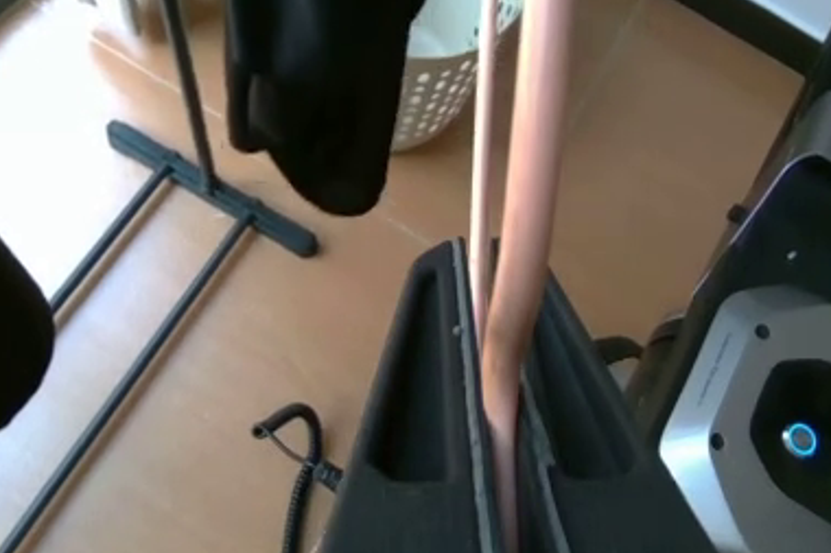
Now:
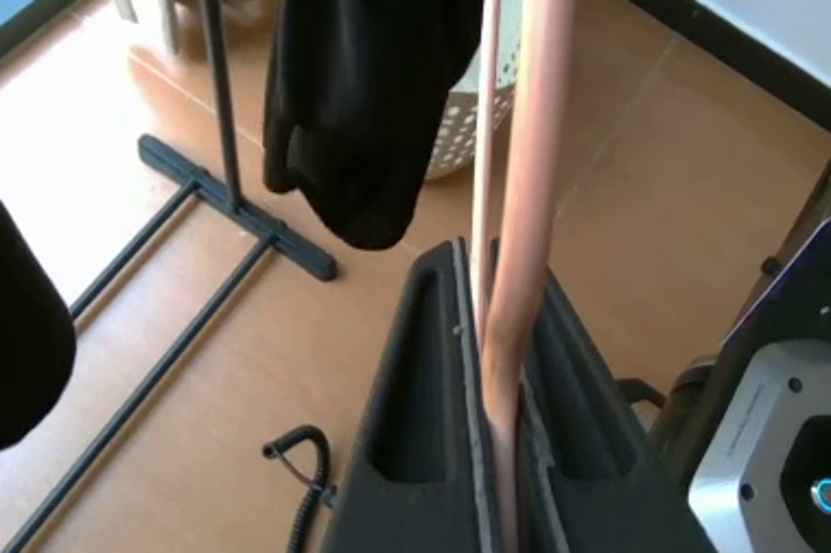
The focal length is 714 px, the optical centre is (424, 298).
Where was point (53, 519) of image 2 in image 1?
[49, 511]
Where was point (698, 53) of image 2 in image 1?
[671, 4]
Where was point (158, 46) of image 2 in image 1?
[119, 29]
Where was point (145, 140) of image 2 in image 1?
[114, 127]
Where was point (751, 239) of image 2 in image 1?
[731, 190]
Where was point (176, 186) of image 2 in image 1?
[148, 171]
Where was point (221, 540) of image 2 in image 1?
[219, 522]
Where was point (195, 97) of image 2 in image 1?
[160, 78]
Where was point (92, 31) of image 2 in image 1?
[52, 17]
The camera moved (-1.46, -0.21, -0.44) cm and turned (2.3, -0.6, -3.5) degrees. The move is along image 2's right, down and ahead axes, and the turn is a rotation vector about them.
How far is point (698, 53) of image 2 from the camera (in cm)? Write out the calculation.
Same point in image 1: (671, 4)
Lens distortion: small
Without the rotation = (671, 4) rotated by (-2.3, 0.6, 3.5) degrees = (692, 52)
Shift in x = 692 - 698 = -6 px, too small to triangulate
Depth by eye ~ 151.5 cm
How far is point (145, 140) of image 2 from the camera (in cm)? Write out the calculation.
Same point in image 1: (114, 127)
Lens distortion: small
Without the rotation = (114, 127) rotated by (-2.3, 0.6, 3.5) degrees = (136, 140)
Shift in x = 136 - 145 = -9 px, too small to triangulate
Depth by eye ~ 120.0 cm
